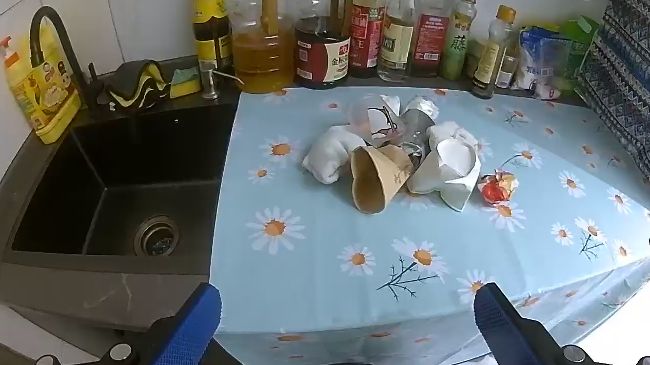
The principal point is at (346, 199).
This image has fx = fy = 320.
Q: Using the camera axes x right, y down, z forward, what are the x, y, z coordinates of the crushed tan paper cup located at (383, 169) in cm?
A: 3.8, -3.3, 35.1
